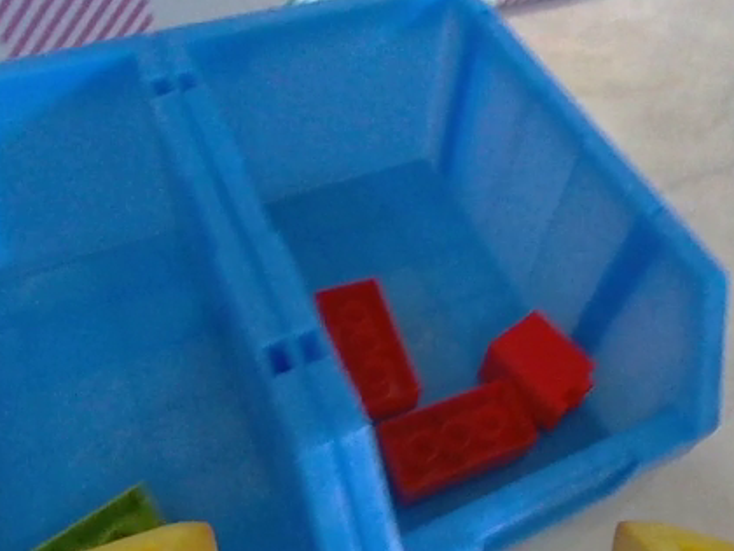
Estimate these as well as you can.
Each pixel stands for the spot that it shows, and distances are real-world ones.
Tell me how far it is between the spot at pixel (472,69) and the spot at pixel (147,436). Roughly 0.233 m.
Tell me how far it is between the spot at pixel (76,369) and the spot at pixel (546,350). Roughly 0.218 m.
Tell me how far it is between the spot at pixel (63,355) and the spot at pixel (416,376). Roughly 0.167 m.
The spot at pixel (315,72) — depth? Roughly 0.340 m.
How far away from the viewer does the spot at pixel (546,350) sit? Roughly 0.305 m.
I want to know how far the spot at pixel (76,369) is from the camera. Roughly 0.325 m.
